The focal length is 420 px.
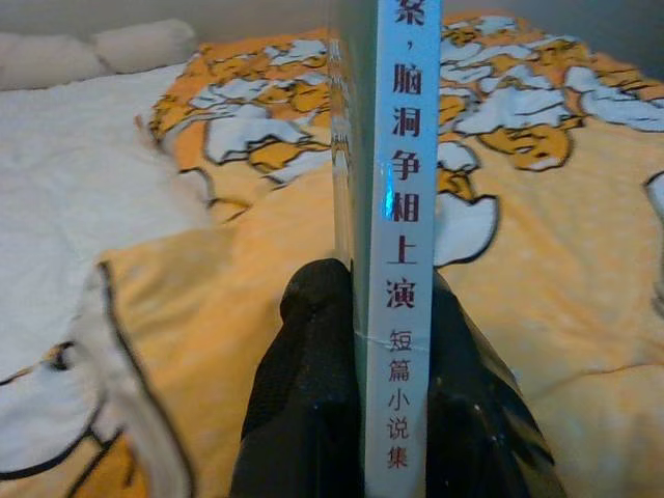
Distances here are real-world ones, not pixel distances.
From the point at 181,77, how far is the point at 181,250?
83.9cm

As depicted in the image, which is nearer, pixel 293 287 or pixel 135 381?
pixel 293 287

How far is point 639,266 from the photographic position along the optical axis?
14.27 inches

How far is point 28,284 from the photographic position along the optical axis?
0.474 m

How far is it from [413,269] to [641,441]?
0.974 ft

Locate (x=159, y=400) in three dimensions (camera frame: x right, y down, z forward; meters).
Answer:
(-0.109, 0.094, 0.261)

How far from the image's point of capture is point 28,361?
378 mm

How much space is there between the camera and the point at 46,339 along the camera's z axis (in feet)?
1.305

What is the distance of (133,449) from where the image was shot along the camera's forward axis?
28.9cm

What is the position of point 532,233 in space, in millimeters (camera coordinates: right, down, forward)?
(193, -15, 411)

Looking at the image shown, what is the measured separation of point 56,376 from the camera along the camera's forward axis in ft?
1.071

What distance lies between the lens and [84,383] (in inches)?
12.61

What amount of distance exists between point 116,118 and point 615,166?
0.897 meters

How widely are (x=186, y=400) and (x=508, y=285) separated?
0.271 metres

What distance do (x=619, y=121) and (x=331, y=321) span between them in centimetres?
65.5

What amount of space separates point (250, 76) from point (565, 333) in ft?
2.875

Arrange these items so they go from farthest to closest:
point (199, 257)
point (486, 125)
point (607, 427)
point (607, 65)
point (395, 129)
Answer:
point (607, 65) → point (486, 125) → point (199, 257) → point (607, 427) → point (395, 129)

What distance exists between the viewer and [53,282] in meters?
0.471

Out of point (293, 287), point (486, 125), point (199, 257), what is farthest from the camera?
point (486, 125)

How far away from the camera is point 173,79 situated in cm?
107.9

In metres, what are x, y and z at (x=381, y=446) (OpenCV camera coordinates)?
(0.007, 0.028, 0.061)

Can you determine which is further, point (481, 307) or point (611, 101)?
point (611, 101)

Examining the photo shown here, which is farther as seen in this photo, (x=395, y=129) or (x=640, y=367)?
(x=640, y=367)
